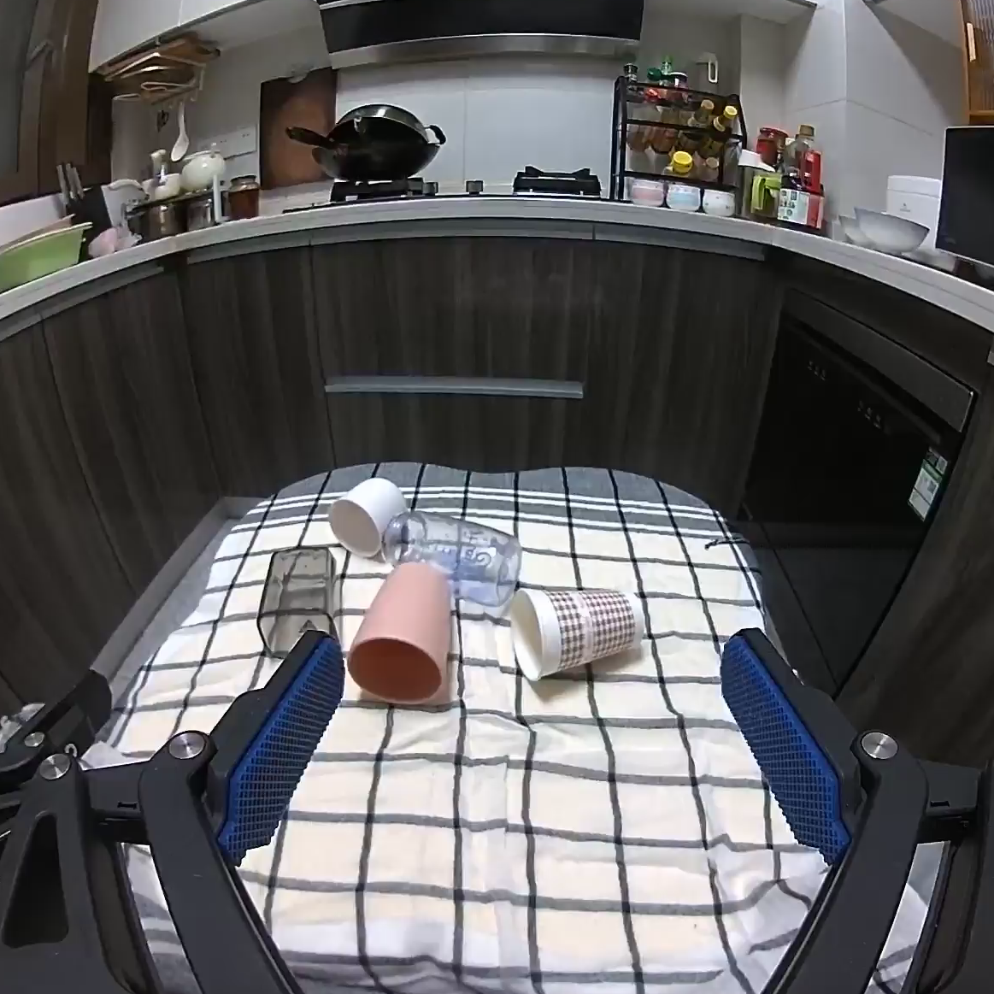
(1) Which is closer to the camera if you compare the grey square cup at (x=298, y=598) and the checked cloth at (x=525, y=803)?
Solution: The checked cloth.
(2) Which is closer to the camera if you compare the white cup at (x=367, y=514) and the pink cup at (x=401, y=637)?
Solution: The pink cup.
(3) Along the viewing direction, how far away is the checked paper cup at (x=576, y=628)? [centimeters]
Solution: 38.5cm.
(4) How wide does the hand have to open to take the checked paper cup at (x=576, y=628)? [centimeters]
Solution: 6.0cm.
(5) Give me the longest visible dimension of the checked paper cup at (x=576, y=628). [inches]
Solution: 4.2in.
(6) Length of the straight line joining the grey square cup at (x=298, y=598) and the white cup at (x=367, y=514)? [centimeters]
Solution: 10.7cm.
